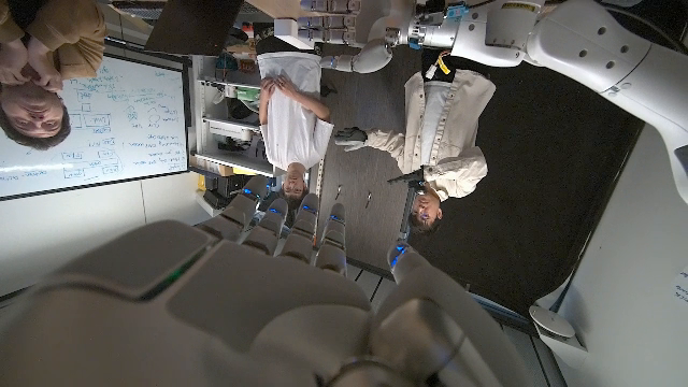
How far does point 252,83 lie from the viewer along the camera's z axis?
1.901 meters

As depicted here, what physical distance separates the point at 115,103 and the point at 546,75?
8.633 ft

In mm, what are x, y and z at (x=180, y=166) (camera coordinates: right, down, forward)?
(-1308, -253, 1959)

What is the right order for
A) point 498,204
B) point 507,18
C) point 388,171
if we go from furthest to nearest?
point 388,171, point 498,204, point 507,18

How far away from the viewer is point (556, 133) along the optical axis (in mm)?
1401

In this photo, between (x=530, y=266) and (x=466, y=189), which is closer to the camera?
(x=466, y=189)

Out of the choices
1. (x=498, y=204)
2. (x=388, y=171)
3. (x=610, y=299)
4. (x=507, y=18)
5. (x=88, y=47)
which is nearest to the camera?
(x=507, y=18)

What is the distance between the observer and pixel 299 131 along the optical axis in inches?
69.84

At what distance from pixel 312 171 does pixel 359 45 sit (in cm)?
178.2

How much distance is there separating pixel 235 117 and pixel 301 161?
2.441 ft

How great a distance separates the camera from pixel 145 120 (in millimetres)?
1696

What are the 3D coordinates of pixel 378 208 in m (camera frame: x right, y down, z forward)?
(0.342, 0.069, 2.046)

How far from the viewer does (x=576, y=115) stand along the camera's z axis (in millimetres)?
1340

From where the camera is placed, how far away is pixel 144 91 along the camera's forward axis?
1.653 m

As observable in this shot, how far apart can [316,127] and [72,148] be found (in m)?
1.490

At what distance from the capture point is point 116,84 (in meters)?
1.524

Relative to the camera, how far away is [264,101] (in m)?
1.650

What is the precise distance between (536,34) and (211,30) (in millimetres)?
734

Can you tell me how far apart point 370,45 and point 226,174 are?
201.9 centimetres

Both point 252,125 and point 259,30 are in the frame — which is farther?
point 252,125

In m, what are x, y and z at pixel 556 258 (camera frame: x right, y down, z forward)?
(1.425, 0.359, 1.564)

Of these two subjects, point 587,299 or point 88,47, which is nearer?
point 88,47

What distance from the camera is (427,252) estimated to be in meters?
1.985
